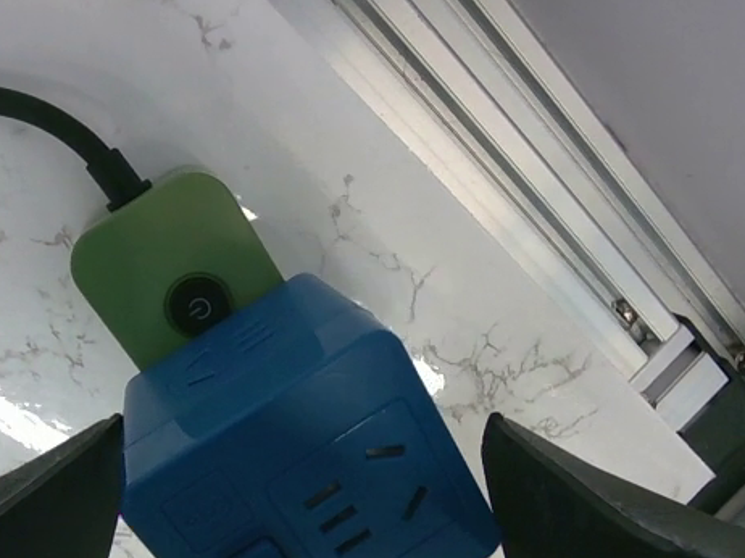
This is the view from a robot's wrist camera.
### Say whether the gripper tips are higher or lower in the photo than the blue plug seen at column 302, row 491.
Higher

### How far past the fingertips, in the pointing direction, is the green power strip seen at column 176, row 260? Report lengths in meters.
~0.041 meters

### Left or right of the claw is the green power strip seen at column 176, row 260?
Left

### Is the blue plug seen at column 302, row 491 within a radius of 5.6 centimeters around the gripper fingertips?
Yes

